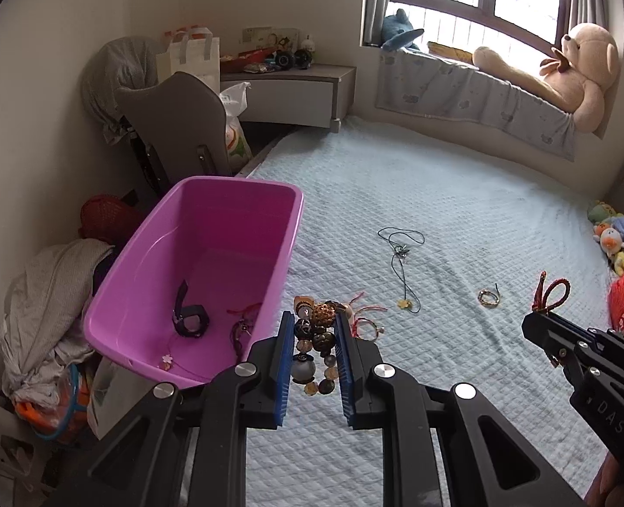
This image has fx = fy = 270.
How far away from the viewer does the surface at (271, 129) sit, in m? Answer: 1.046 m
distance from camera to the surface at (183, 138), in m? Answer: 0.732 m
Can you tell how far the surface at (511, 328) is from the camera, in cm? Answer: 45.4 cm
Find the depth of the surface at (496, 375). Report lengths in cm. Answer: 38.8 cm
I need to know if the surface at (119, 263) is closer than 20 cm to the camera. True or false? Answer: false
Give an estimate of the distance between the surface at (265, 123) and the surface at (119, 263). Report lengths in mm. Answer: 923 mm
